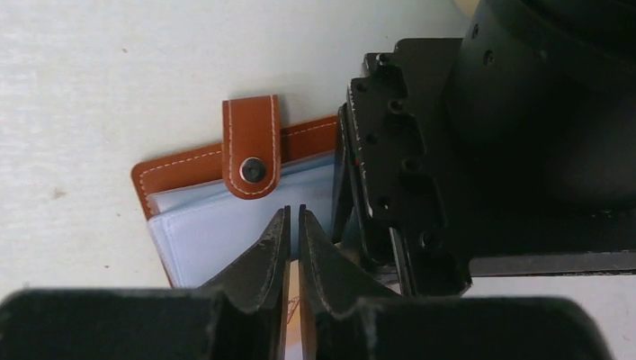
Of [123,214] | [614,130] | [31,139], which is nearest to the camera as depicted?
[614,130]

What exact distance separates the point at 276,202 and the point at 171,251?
0.05 m

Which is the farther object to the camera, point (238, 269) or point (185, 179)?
point (185, 179)

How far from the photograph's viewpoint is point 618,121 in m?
0.07

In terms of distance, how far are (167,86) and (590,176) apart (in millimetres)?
133

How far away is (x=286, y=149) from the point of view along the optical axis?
16.2 cm

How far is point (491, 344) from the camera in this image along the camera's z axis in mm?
31

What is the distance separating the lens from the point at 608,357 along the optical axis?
0.105ft

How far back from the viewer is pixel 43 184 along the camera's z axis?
140 mm

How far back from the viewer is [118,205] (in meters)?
0.15

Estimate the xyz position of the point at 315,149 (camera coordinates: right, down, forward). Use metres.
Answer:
(-0.001, -0.013, 0.167)

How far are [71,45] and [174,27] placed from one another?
0.116 feet

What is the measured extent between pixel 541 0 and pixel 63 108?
146 millimetres

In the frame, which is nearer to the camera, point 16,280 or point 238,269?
point 238,269

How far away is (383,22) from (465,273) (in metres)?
0.11

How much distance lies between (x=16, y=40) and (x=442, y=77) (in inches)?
5.49

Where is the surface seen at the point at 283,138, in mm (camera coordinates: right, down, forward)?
(-14, -17, 160)

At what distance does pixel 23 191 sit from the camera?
13.8cm

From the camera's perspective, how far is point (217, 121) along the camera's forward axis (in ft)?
0.50

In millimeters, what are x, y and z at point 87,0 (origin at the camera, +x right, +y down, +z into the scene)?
(-78, -61, 125)

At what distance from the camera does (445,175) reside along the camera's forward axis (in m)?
0.10

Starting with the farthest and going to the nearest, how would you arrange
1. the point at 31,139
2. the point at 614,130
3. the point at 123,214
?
the point at 123,214
the point at 31,139
the point at 614,130

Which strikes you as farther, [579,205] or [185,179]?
[185,179]
